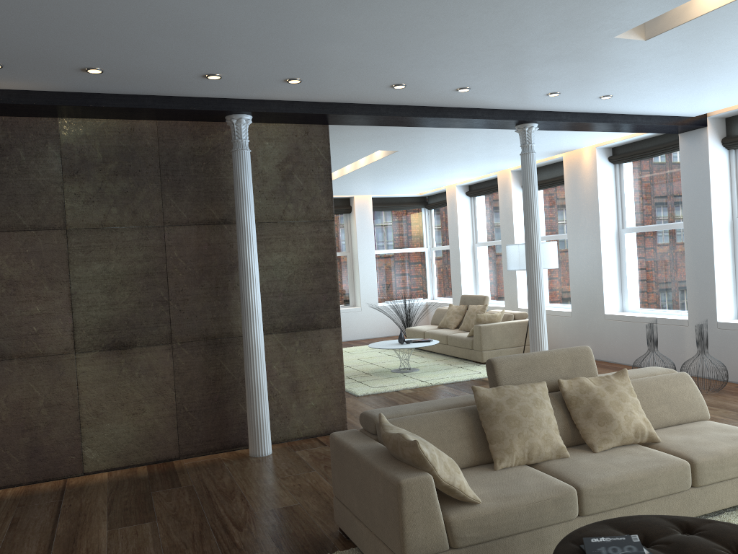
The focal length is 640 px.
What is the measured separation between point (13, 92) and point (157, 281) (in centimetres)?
177

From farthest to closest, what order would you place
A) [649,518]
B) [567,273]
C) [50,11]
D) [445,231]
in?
[445,231] → [567,273] → [50,11] → [649,518]

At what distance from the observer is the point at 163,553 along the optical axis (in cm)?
365

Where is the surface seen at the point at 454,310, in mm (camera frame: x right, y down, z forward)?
(1456, 571, 10896)

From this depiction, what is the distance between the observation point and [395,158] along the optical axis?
8757 mm

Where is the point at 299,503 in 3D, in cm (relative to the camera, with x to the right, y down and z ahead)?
(-47, 152, 430)

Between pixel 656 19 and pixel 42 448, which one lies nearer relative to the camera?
pixel 656 19

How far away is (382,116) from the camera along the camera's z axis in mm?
5758

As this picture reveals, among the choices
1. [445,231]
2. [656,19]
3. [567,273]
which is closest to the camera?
[656,19]

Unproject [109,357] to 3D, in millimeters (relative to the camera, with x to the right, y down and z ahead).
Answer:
(-2143, 663, 5273)

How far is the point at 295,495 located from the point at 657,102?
16.5ft

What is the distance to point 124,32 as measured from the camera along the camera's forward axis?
146 inches

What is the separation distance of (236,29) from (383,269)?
407 inches

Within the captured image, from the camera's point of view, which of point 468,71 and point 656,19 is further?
point 468,71

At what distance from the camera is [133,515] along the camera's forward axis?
4266 millimetres

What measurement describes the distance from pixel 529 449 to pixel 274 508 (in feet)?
5.72

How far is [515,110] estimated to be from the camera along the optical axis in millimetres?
6271

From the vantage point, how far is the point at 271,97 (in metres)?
5.28

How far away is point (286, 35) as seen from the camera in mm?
3900

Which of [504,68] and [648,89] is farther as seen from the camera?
[648,89]

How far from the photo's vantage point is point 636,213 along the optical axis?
28.8 feet

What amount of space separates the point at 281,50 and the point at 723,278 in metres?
5.80

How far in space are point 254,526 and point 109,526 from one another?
969mm
